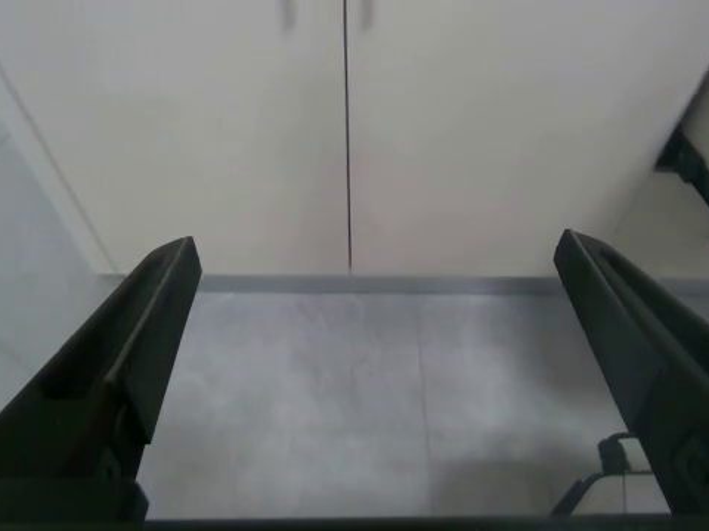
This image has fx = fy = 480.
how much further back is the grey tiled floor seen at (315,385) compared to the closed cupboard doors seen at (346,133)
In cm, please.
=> 21.8 cm farther.
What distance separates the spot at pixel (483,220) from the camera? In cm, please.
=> 76.7 cm.
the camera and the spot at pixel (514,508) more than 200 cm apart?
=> No
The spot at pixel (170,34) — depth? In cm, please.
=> That's 54.3 cm.
